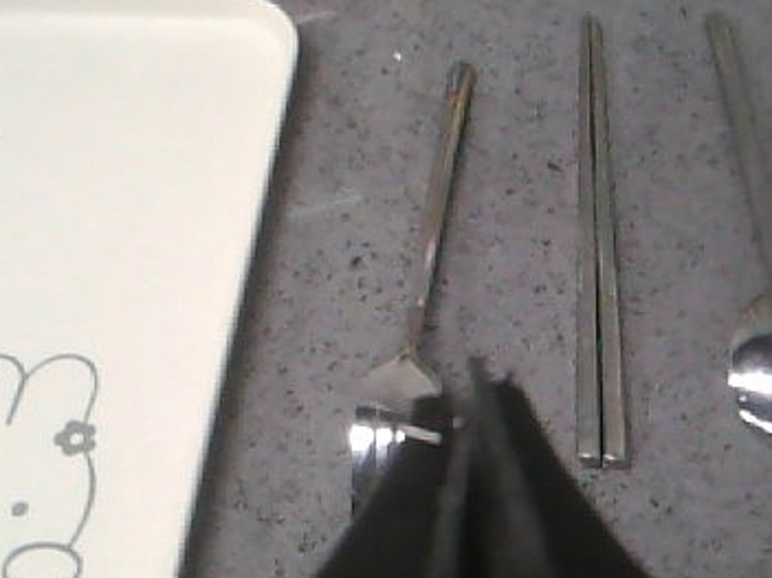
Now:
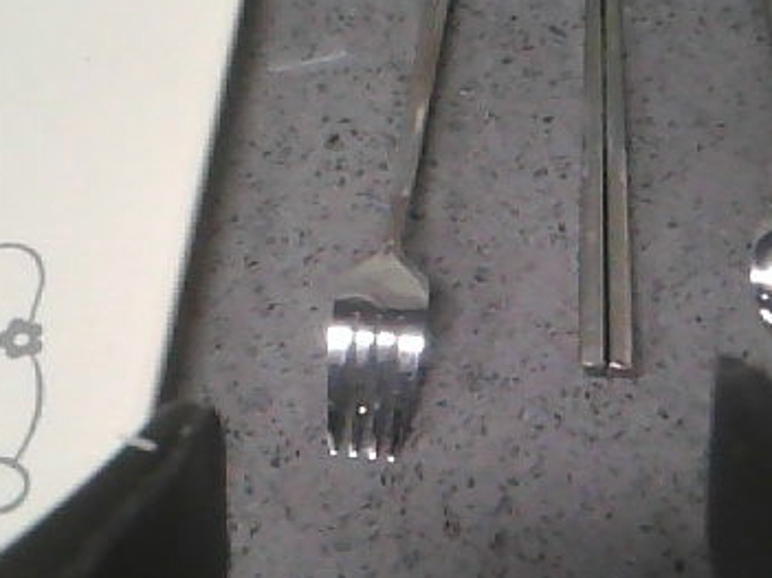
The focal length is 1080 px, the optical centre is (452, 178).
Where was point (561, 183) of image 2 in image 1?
[559, 298]
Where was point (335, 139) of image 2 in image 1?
[357, 261]
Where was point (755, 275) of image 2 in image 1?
[734, 379]
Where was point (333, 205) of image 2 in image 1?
[355, 318]
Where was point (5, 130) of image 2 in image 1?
[66, 256]
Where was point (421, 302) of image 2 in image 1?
[434, 402]
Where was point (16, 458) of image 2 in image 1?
[70, 544]
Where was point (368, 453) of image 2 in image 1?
hidden
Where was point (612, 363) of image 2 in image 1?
[607, 456]
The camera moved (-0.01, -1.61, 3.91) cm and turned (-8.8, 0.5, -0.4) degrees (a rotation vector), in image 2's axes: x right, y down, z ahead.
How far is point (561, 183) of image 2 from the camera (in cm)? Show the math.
Same point in image 1: (559, 298)
Lens distortion: small
Without the rotation = (559, 298) rotated by (8.8, -0.5, 0.4) degrees = (549, 132)
Parallax in y = 132 − 183 = -51 px
Pixels from centre = 132 − 178 = -46 px
Depth = (focal length × move down − pixels from centre × move ahead) / parallax = (1080 × (-1.61) − (-46) × 3.91) / (-51) = (-1738.8 − (-179.86)) / (-51) = -1558.94 / (-51) = 30.6 cm
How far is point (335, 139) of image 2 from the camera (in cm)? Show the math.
Same point in image 1: (357, 261)
Lens distortion: small
Without the rotation = (357, 261) rotated by (8.8, -0.5, 0.4) degrees = (347, 94)
Parallax in y = 94 − 139 = -45 px
Pixels from centre = 94 − 178 = -84 px
Depth = (focal length × move down − pixels from centre × move ahead) / parallax = (1080 × (-1.61) − (-84) × 3.91) / (-45) = (-1738.8 − (-328.44)) / (-45) = -1410.36 / (-45) = 31.3 cm
